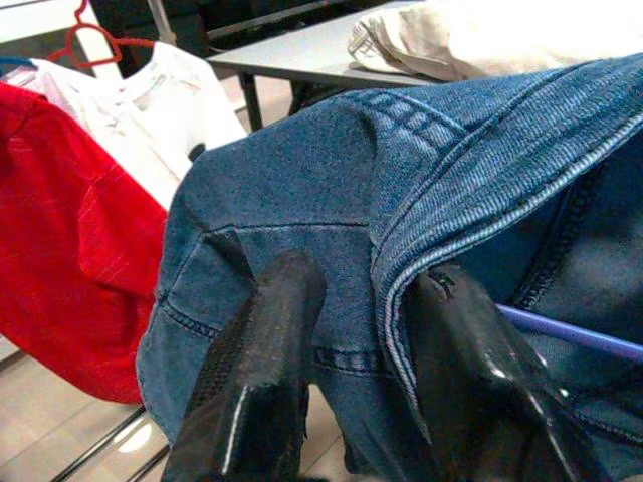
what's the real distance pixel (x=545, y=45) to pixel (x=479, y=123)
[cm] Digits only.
42.4
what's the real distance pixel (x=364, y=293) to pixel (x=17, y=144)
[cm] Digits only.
54.9
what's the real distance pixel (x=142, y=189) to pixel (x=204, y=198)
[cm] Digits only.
44.5
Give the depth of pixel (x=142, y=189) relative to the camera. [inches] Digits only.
21.7
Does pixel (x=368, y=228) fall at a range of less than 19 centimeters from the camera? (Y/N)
Y
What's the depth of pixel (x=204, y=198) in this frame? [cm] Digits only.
15.6
